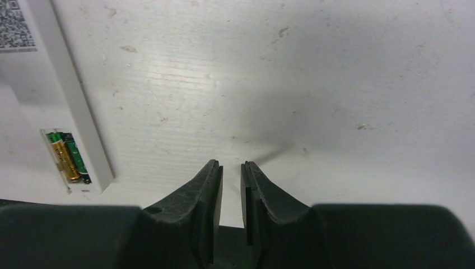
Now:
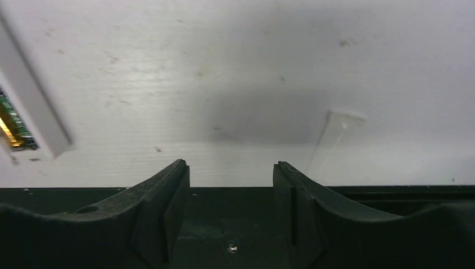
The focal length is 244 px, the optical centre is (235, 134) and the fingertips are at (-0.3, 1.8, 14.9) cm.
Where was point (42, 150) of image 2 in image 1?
[93, 184]
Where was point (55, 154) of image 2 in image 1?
[102, 188]
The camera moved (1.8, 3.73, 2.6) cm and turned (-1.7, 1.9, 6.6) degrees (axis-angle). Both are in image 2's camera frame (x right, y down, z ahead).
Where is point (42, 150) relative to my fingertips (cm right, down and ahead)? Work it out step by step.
In image 1: (93, 184)
Lens distortion: small
Corrected for the turn = (93, 184) rotated by (1.7, -1.9, -6.6) degrees = (89, 194)
Disparity in x = 89 - 42 = 47 px
Pixels from centre = 89 - 235 = -146 px
Depth = (focal length * move right - pixels from centre * move ahead) / disparity = (244 * 1.8 - (-146) * 2.6) / 47 = (439.2 - (-379.6)) / 47 = 818.8 / 47 = 17.4 cm
Right of the camera ~ -14.0 cm
Down from the camera ~ 1.2 cm
Offset = (right, down, depth) - fingertips = (-14.0, 1.2, 17.4) - (-0.3, 1.8, 14.9) = (-13.7, -0.6, 2.5) cm
Between the fingers? no
